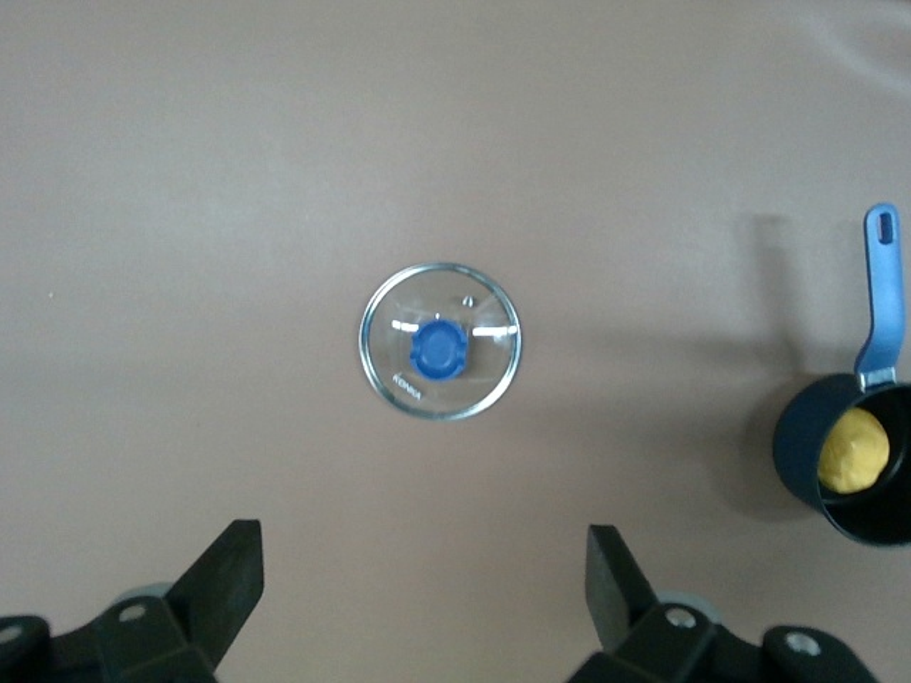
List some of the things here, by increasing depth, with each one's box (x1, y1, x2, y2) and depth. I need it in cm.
glass pot lid: [360, 263, 521, 420]; 53.9 cm
yellow potato: [818, 408, 890, 494]; 56.5 cm
blue saucepan: [773, 203, 911, 546]; 59.3 cm

